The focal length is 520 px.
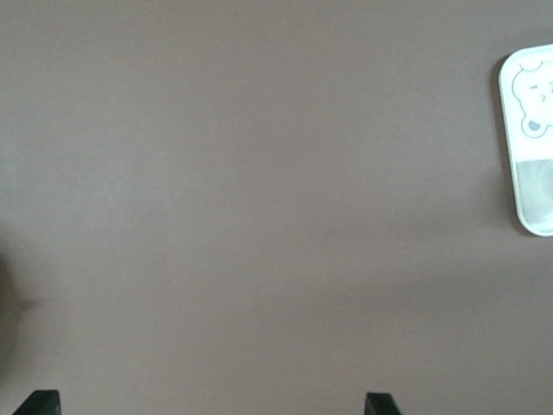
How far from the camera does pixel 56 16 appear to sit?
0.601 meters

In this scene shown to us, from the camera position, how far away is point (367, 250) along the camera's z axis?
2.062 ft

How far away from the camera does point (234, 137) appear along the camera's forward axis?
0.616m

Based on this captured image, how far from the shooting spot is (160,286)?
614 millimetres

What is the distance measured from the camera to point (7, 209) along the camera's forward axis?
60.1cm

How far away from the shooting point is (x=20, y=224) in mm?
603

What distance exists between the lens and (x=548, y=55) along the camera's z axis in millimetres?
632

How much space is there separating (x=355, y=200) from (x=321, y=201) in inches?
1.63

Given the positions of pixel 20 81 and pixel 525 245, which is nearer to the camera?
pixel 20 81

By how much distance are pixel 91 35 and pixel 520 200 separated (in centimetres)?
54.7

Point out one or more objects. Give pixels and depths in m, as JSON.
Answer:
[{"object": "tray", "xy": [516, 153], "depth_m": 0.632}, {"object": "table", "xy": [201, 233], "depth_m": 0.616}]

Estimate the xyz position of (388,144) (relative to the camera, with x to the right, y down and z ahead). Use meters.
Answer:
(0.133, -0.075, 0.627)

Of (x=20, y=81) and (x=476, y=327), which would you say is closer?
(x=20, y=81)

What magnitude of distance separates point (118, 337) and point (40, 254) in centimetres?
13.8

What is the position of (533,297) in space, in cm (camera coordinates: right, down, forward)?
(31.3, 11.0, 64.1)

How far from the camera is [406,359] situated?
24.95 inches

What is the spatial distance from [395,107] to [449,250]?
185mm
